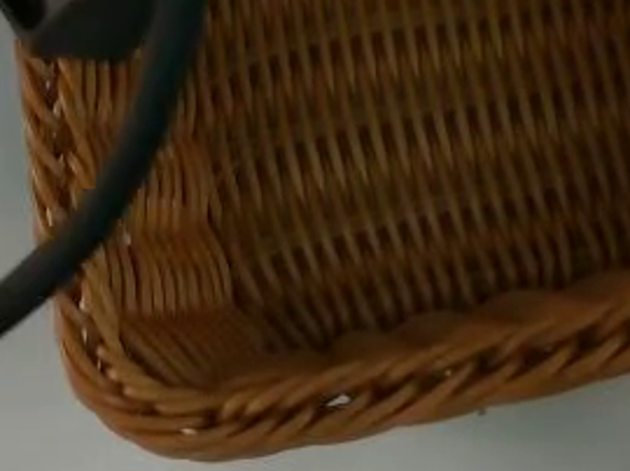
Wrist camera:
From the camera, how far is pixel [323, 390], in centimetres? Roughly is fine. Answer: 29
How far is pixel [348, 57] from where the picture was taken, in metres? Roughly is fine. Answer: 0.36
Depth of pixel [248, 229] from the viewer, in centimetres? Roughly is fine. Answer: 36
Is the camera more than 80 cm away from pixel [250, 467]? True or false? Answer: False
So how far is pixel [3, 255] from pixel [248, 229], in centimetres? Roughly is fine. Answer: 7
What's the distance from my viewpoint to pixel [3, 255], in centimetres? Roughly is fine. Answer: 37
